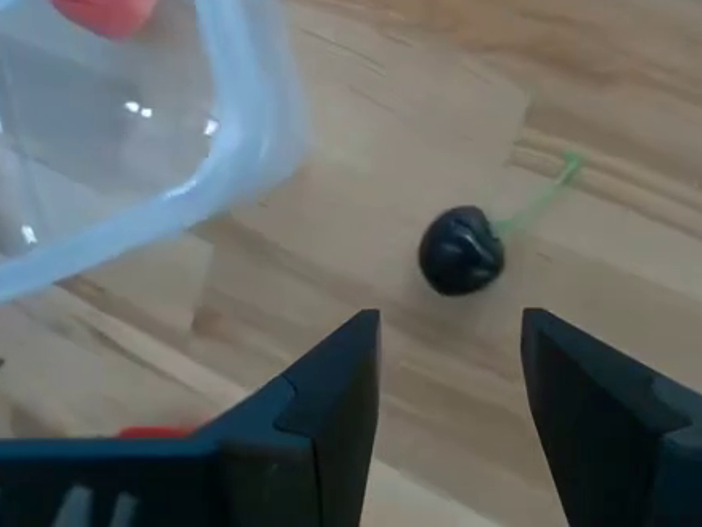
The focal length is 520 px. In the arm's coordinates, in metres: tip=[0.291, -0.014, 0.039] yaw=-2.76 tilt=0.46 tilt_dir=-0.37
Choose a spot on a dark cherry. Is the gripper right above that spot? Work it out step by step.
Dark cherry: at (462, 252)
Going straight down, the gripper lands at: (497, 295)
Offset right in the picture ≈ -0.007 m
Offset up in the picture ≈ 0.014 m
Picture right, in the arm's axes = (cos(yaw), sin(yaw)) = (cos(-2.76), sin(-2.76)) = (-0.928, -0.372)
Picture up, in the arm's axes = (-sin(yaw), cos(yaw)) = (0.372, -0.928)
Move = offset right · picture right + offset up · picture up = -0.007 · (-0.928, -0.372) + 0.014 · (0.372, -0.928) = (0.012, -0.010) m
Goal = tip + move = (0.291, -0.014) + (0.012, -0.010) = (0.303, -0.024) m
Distance to move = √(0.012² + (-0.010)²) = 0.016 m
Lined up (within 0.02 m)? 0.016 < 0.02, so yes
